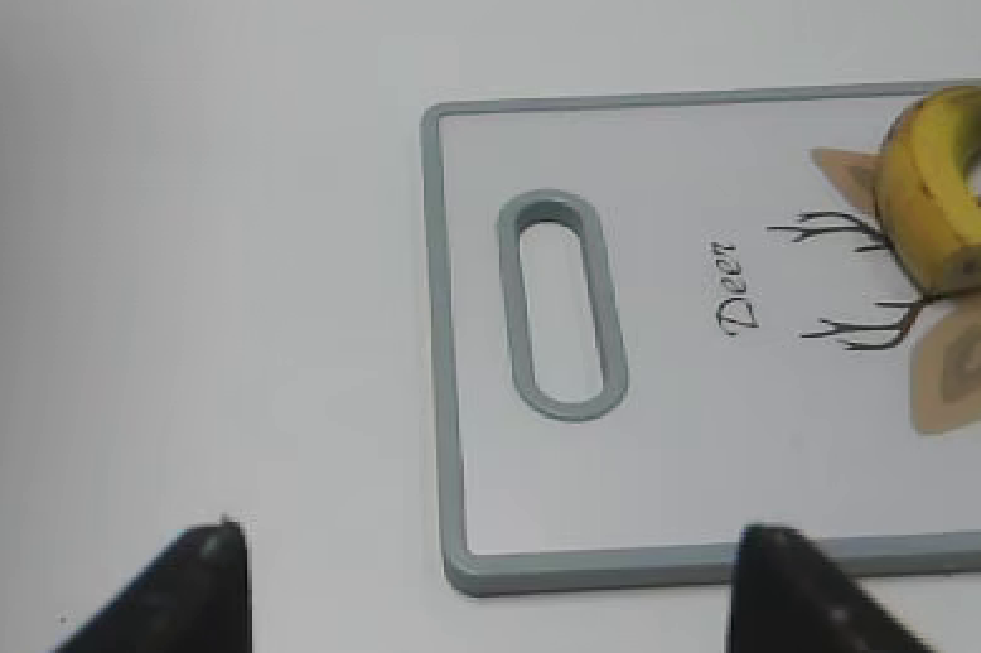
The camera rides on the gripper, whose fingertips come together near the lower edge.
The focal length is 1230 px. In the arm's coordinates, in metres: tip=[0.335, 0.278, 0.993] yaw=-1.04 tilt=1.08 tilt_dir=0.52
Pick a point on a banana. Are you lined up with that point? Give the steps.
Banana: at (949, 245)
Spot straight below the gripper: below the picture
Offset right in the picture ≈ 0.170 m
Offset up in the picture ≈ 0.247 m
Picture right, in the arm's axes = (cos(yaw), sin(yaw)) = (cos(-1.04), sin(-1.04)) = (0.506, -0.862)
Picture up, in the arm's axes = (-sin(yaw), cos(yaw)) = (0.862, 0.506)
Move = offset right × picture right + offset up × picture up = 0.170 × (0.506, -0.862) + 0.247 × (0.862, 0.506) = (0.299, -0.022) m
Target = tip + move = (0.335, 0.278) + (0.299, -0.022) = (0.634, 0.256) m
Length of the move = √(0.299² + (-0.022)²) = 0.300 m
Lined up (within 0.02 m)? 0.300 ≥ 0.02, so no
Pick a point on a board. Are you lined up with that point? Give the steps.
Board: at (687, 351)
Spot straight below the gripper: below the picture
Offset right in the picture ≈ 0.080 m
Offset up in the picture ≈ 0.220 m
Picture right, in the arm's axes = (cos(yaw), sin(yaw)) = (cos(-1.04), sin(-1.04)) = (0.506, -0.862)
Picture up, in the arm's axes = (-sin(yaw), cos(yaw)) = (0.862, 0.506)
Move = offset right × picture right + offset up × picture up = 0.080 × (0.506, -0.862) + 0.220 × (0.862, 0.506) = (0.230, 0.042) m
Target = tip + move = (0.335, 0.278) + (0.230, 0.042) = (0.565, 0.320) m
Length of the move = √(0.230² + 0.042²) = 0.234 m
Lined up (within 0.02 m)? 0.234 ≥ 0.02, so no
